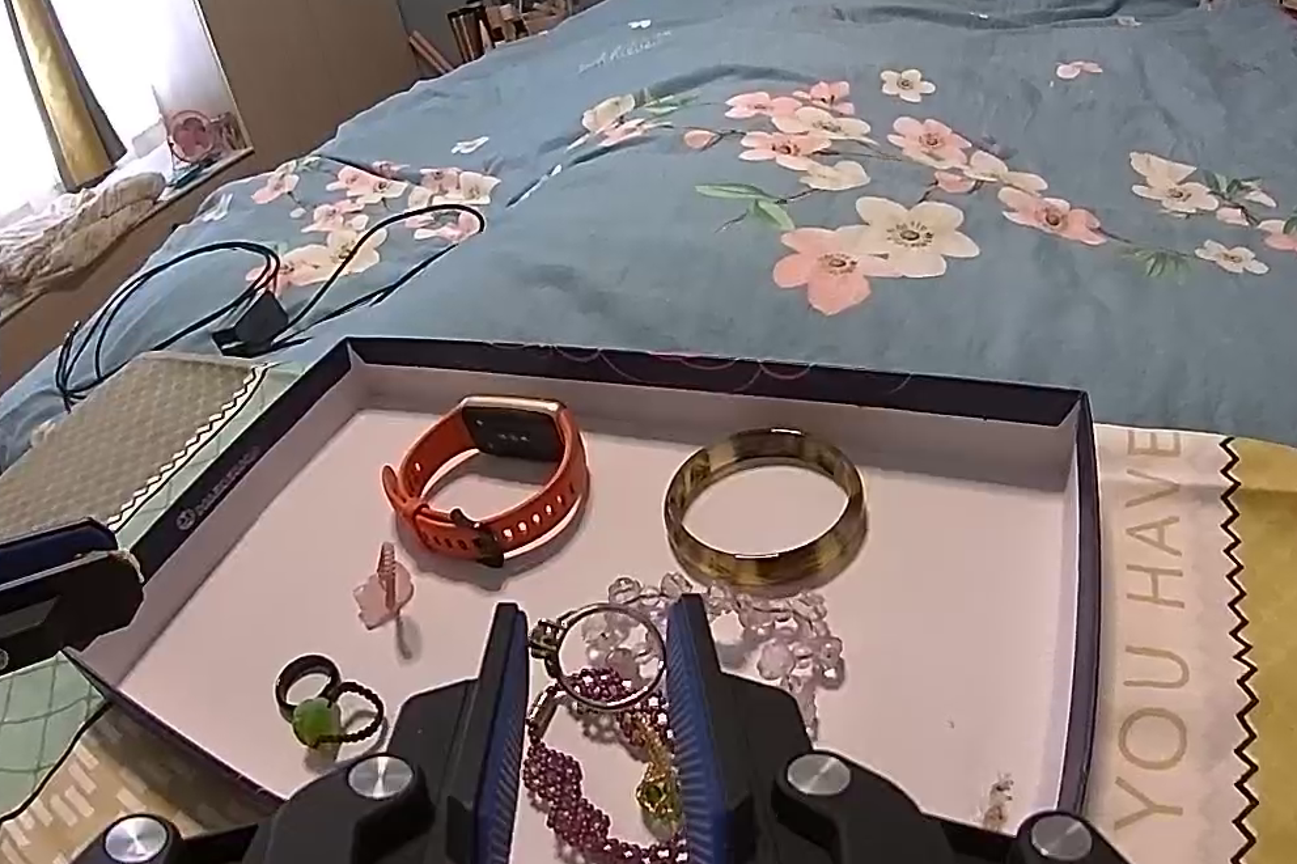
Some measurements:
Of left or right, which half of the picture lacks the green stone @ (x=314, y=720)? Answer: right
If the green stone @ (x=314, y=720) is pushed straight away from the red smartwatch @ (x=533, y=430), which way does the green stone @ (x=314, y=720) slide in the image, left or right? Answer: left
